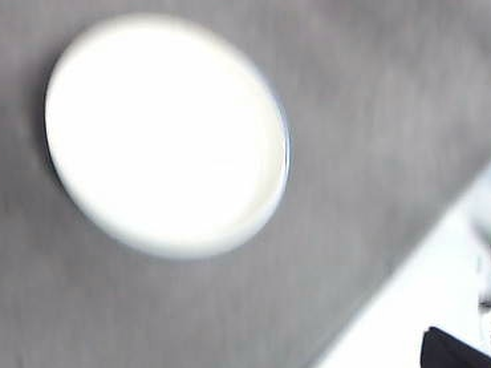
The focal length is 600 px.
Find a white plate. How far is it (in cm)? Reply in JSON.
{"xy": [169, 132], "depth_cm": 50.7}
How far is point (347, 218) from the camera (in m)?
0.542
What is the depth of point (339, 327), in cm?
50.8
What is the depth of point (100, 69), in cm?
49.3
